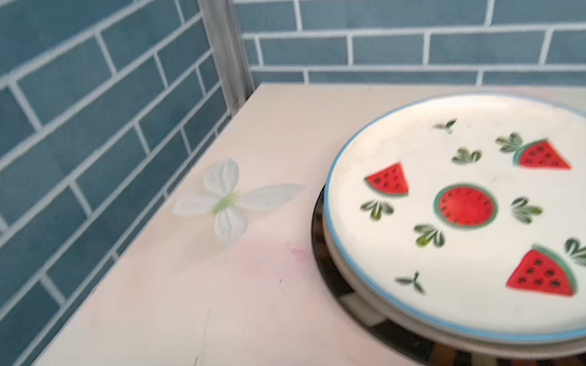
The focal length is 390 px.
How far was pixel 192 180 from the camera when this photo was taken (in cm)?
39.3

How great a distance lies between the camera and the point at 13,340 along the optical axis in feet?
0.999

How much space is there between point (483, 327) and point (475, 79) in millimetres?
356

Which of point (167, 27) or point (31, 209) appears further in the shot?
point (167, 27)

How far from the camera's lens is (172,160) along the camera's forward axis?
473mm

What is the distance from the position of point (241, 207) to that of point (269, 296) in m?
0.099

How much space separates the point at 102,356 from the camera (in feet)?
0.846

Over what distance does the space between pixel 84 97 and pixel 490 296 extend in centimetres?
34.8

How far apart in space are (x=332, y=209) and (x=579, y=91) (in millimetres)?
322

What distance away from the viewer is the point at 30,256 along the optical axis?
31.5 cm

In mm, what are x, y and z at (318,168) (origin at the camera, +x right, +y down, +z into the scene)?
(25, -10, 374)

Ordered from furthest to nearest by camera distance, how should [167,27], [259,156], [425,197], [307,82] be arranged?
[307,82] → [167,27] → [259,156] → [425,197]

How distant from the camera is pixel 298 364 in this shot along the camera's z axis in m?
0.228

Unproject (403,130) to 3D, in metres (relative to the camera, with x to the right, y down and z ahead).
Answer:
(0.092, -0.038, 0.326)

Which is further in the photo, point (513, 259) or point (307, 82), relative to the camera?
point (307, 82)

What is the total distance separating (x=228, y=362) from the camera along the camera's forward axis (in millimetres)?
238

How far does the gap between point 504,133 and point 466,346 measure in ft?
0.599

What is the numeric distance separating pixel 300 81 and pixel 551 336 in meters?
0.443

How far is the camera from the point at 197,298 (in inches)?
11.05

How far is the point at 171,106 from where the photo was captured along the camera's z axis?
0.465 metres

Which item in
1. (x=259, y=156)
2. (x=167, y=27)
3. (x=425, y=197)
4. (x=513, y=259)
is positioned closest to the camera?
(x=513, y=259)

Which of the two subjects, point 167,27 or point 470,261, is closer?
point 470,261

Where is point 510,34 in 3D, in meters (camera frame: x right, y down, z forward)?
(0.239, -0.149, 0.434)
